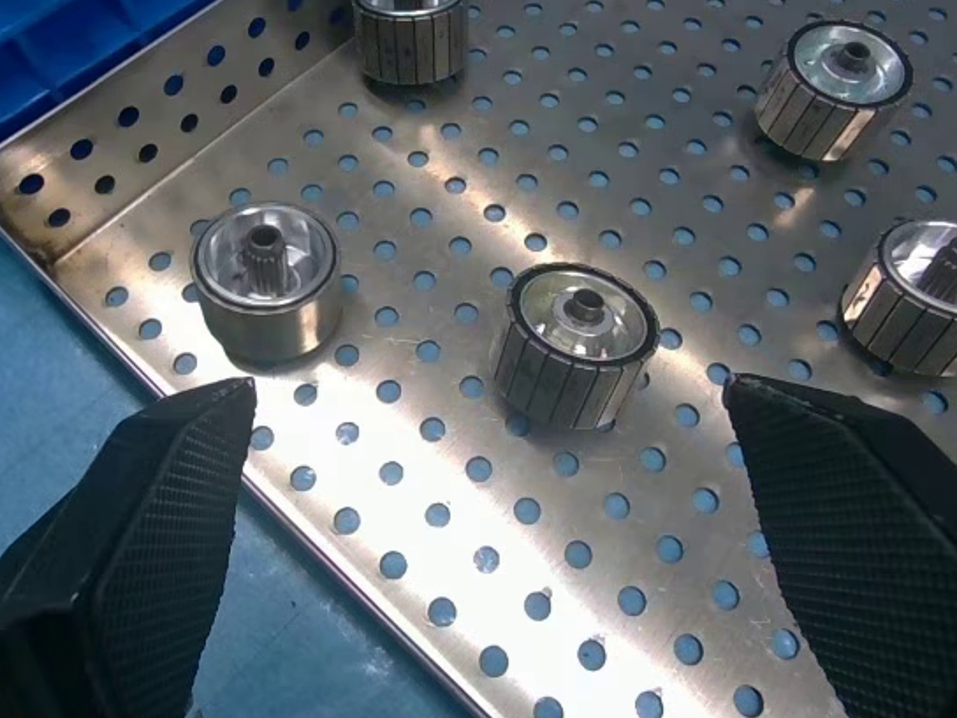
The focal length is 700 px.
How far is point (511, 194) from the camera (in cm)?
22.0
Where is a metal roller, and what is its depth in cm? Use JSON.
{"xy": [838, 78], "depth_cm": 21.0}
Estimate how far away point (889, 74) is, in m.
0.209
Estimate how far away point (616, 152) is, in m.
0.229
